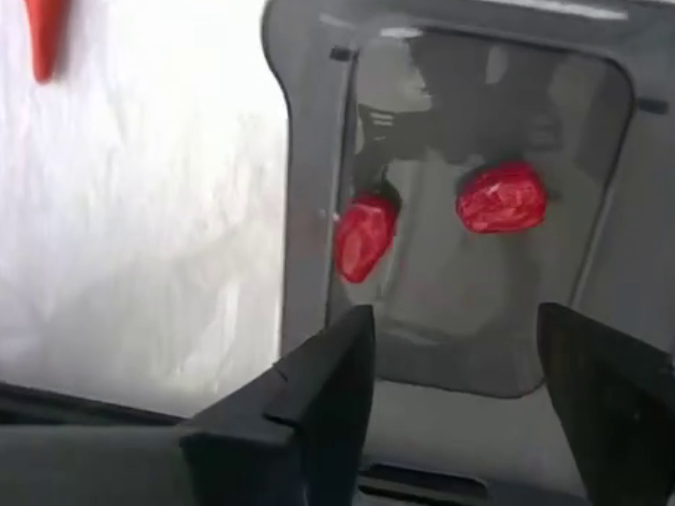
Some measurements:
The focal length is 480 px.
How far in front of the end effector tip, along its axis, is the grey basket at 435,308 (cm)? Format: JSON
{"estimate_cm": 11.6}
